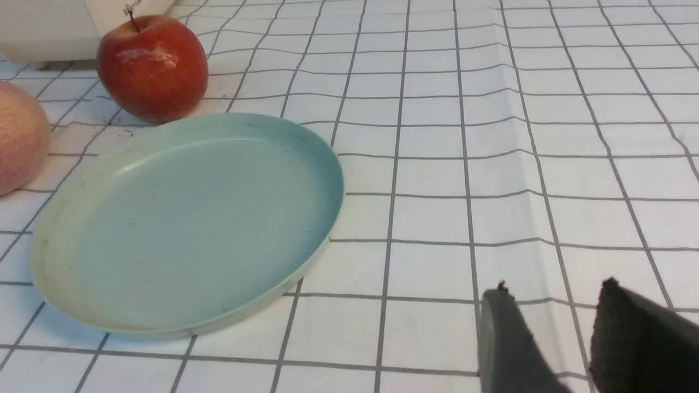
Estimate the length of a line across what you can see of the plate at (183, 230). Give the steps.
Physical size ≈ 18.2 cm
Edges: (43, 295), (337, 159)
Size in the image = √((337 − 43)² + (295 − 159)²) = 324 px
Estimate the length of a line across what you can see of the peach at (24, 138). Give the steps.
Physical size ≈ 6.4 cm
Edges: (24, 91), (24, 184)
Size in the image = 184 − 91 = 93 px
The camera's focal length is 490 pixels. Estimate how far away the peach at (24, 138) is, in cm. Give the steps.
Depth = focal length × physical size ÷ size in the image = 490 × 6.4 ÷ 93 = 33.7 cm
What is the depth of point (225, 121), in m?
0.370
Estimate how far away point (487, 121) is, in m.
0.367
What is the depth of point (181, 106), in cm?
38.8
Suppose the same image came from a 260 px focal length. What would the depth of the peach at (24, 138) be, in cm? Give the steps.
Depth = focal length × physical size ÷ size in the image = 260 × 6.4 ÷ 93 = 17.9 cm
